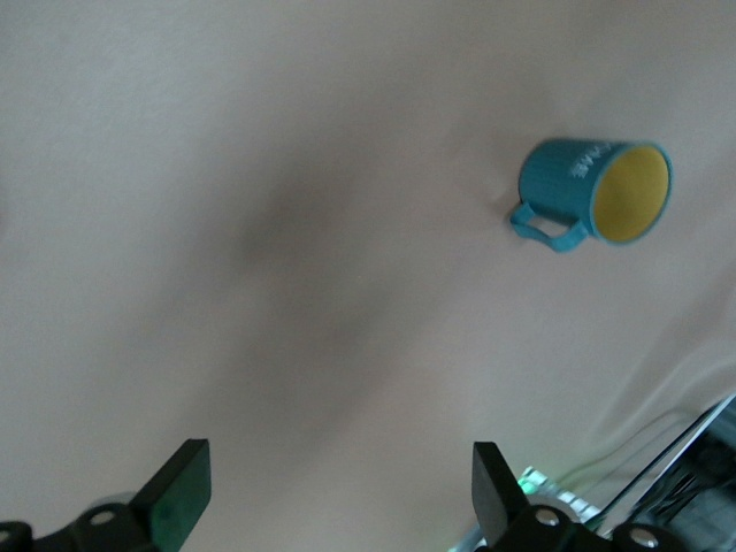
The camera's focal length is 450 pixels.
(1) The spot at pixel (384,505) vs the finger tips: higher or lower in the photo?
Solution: The spot at pixel (384,505) is lower in the photo.
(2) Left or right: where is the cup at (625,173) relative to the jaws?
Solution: Right, no doubt.
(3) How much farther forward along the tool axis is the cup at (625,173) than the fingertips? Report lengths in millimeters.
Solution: 213 mm in the pointing direction.
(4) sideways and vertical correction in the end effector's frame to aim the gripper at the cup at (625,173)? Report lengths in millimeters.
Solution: Shift 219 mm right and 133 mm up.
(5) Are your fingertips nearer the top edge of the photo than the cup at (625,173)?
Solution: No.
